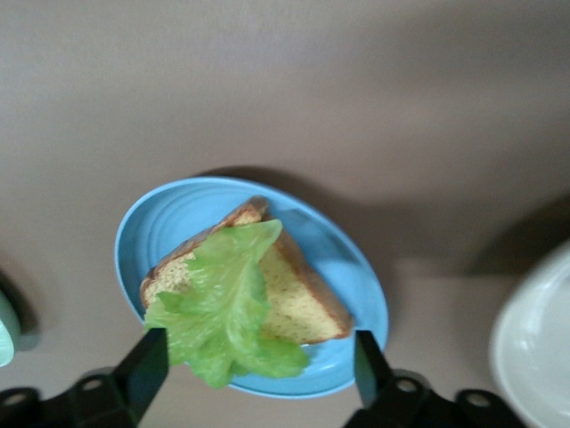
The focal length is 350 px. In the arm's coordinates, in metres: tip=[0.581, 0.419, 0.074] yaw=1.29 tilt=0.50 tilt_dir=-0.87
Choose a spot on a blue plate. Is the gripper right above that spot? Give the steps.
Blue plate: pixel (191, 212)
Where the gripper would land: (293, 271)
Error right in the picture ≈ -0.071 m
Error up in the picture ≈ 0.024 m
Picture right, in the arm's axes = (cos(yaw), sin(yaw)) = (cos(1.29), sin(1.29)) = (0.277, 0.961)
Picture up, in the arm's axes = (-sin(yaw), cos(yaw)) = (-0.961, 0.277)
Move = error right × picture right + error up × picture up = -0.071 × (0.277, 0.961) + 0.024 × (-0.961, 0.277) = (-0.043, -0.062) m
Target = tip + move = (0.581, 0.419) + (-0.043, -0.062) = (0.538, 0.357) m
Distance to move = √((-0.043)² + (-0.062)²) = 0.075 m
Lined up (within 0.02 m)? 0.075 ≥ 0.02, so no
